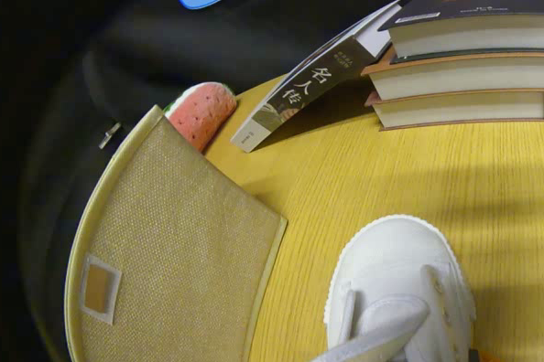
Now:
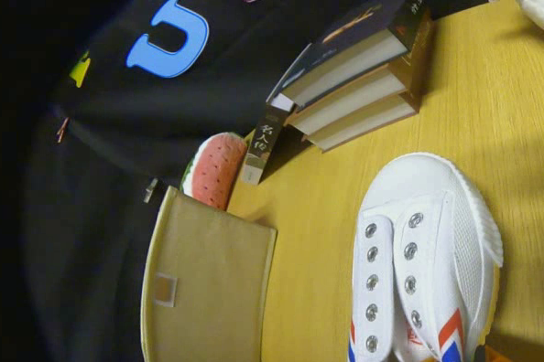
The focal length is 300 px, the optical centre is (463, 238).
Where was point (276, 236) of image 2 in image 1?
[285, 228]
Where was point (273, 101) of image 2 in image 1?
[359, 38]
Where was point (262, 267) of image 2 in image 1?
[258, 273]
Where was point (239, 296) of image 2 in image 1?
[220, 316]
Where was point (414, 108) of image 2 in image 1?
[543, 113]
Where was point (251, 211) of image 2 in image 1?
[235, 185]
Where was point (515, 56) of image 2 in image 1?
out of view
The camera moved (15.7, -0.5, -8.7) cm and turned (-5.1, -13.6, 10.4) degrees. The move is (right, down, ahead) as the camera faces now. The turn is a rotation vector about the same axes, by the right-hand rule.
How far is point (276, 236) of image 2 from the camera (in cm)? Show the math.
Match in image 1: (285, 228)
Lens distortion: too large to triangulate
Estimated depth: about 36.6 cm
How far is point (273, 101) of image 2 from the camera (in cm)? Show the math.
Match in image 1: (359, 38)
Lens distortion: too large to triangulate
Estimated depth: about 27.9 cm
